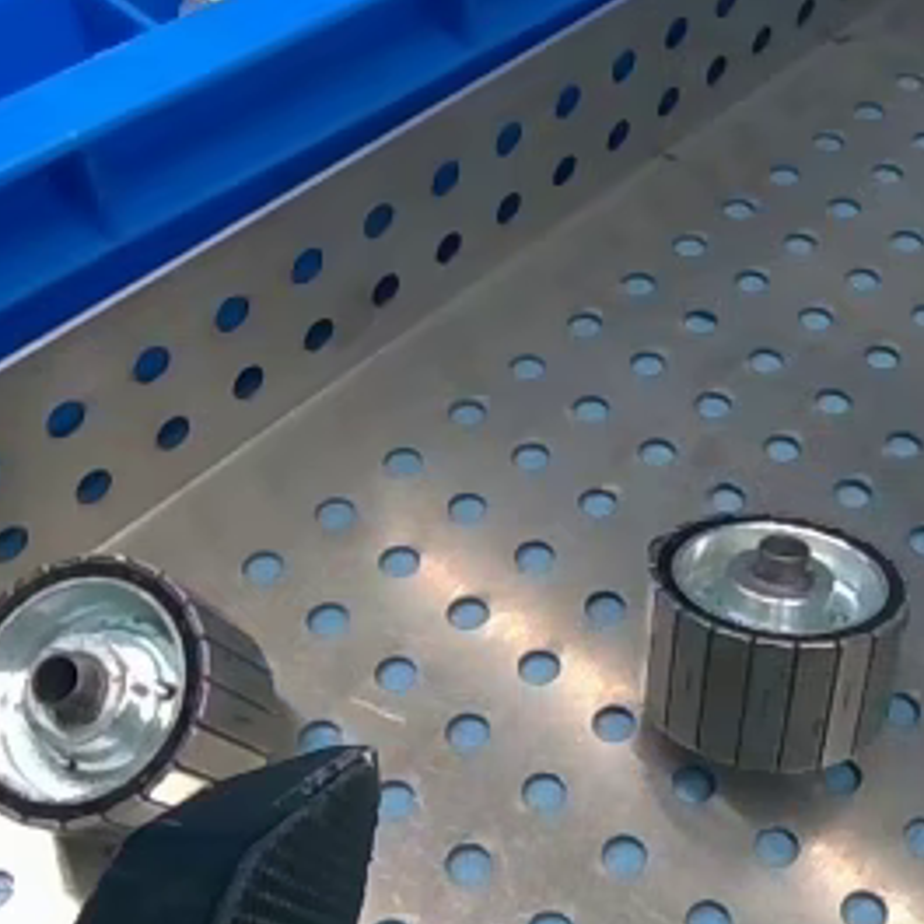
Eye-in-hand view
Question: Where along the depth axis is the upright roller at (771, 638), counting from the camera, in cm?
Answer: 19 centimeters

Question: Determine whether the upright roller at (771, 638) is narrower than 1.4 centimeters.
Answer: no

